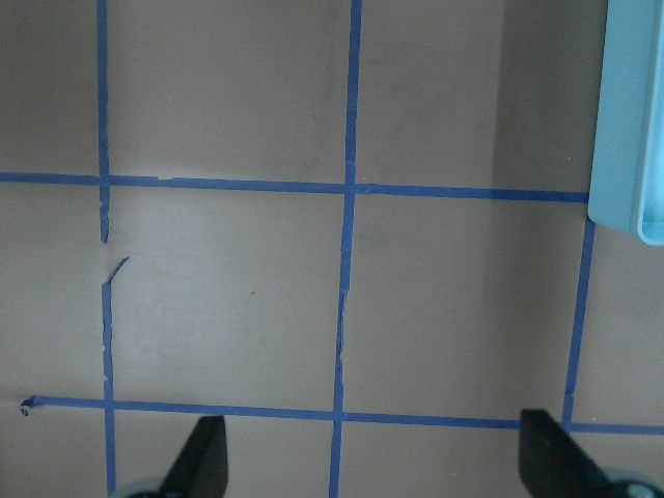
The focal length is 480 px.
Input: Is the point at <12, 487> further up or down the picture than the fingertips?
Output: down
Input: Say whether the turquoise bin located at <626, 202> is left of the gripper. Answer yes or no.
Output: no
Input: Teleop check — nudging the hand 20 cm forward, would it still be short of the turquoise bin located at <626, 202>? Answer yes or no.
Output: yes
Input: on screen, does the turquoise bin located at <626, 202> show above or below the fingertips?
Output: above
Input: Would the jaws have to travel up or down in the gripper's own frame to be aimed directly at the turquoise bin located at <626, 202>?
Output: up
